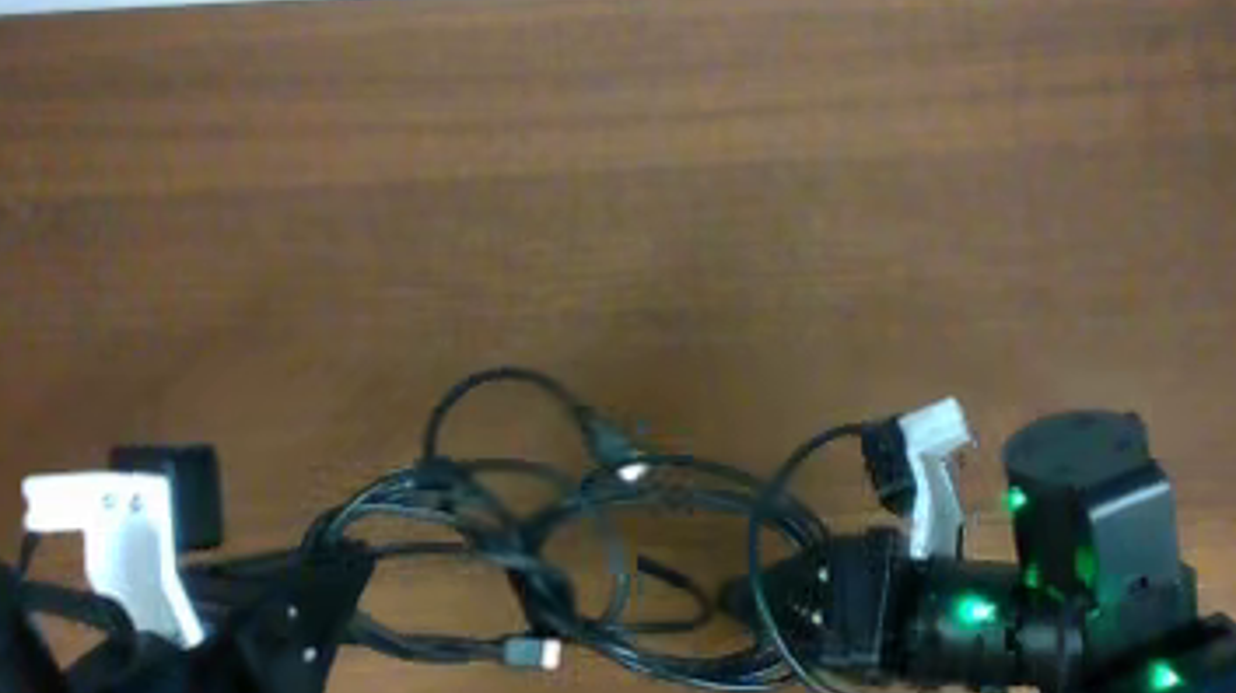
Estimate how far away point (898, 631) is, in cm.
71.7
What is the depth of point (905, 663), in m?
0.73
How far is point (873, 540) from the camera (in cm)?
70.9
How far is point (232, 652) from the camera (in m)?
0.62
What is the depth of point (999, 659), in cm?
70.3
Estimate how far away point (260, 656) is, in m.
0.61
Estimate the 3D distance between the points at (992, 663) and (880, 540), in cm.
7.3
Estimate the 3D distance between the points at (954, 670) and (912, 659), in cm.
1.9
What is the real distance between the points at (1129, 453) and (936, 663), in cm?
13.6
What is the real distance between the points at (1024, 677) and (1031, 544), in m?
0.07
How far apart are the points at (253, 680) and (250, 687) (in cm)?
0.6
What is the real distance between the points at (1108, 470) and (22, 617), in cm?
40.9
